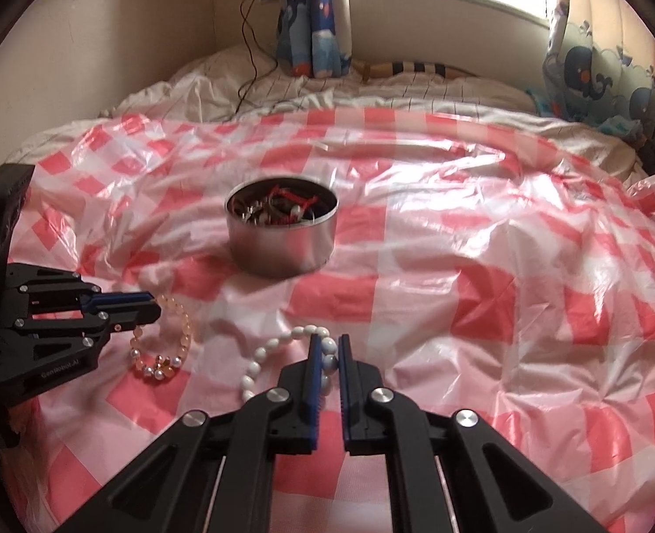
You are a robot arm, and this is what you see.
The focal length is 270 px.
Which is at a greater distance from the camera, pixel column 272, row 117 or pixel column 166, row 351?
pixel column 272, row 117
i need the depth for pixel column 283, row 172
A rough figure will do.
roughly 329 mm
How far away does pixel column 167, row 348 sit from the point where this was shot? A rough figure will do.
roughly 169 mm
